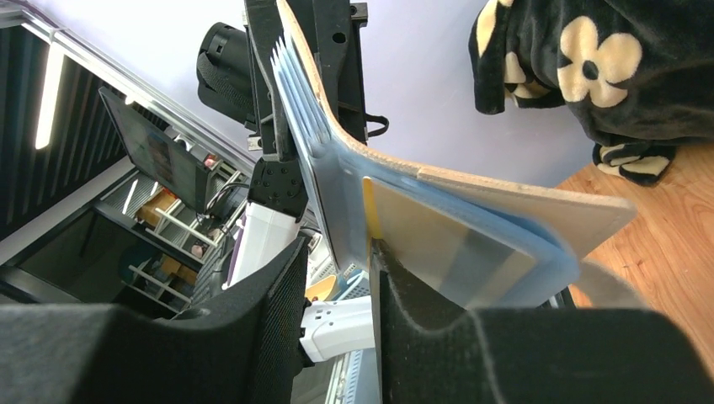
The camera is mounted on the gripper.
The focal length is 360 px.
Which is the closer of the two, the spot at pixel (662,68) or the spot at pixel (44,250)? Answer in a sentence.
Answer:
Of the spot at pixel (662,68) and the spot at pixel (44,250), the one in front from the camera's view is the spot at pixel (662,68).
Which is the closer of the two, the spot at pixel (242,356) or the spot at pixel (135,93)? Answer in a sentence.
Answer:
Of the spot at pixel (242,356) and the spot at pixel (135,93), the one in front from the camera's view is the spot at pixel (242,356).
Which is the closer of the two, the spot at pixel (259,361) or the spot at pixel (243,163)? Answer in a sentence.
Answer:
Of the spot at pixel (259,361) and the spot at pixel (243,163), the one in front from the camera's view is the spot at pixel (259,361).
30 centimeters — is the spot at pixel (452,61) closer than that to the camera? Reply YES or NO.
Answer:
NO
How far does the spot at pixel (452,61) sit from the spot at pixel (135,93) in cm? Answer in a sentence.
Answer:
The estimated distance from the spot at pixel (452,61) to the spot at pixel (135,93) is 57.7 centimeters.
